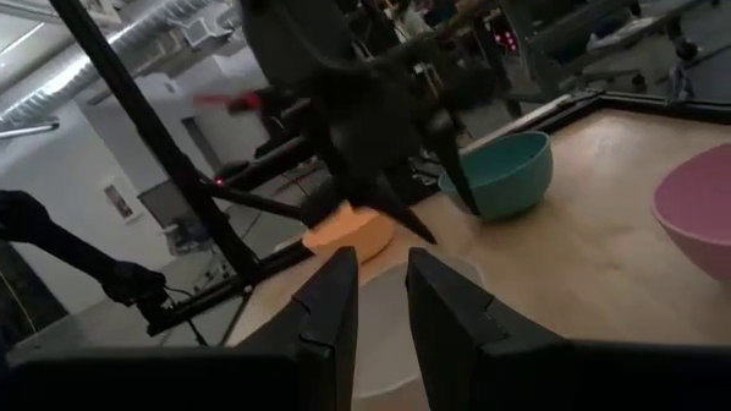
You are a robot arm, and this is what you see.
Is the cyan bowl at pixel column 501, row 182 lost if only the right half of the frame is kept?

no

Which vertical edge of the picture, left or right, is nearest to the pink bowl at pixel column 691, row 208?

right

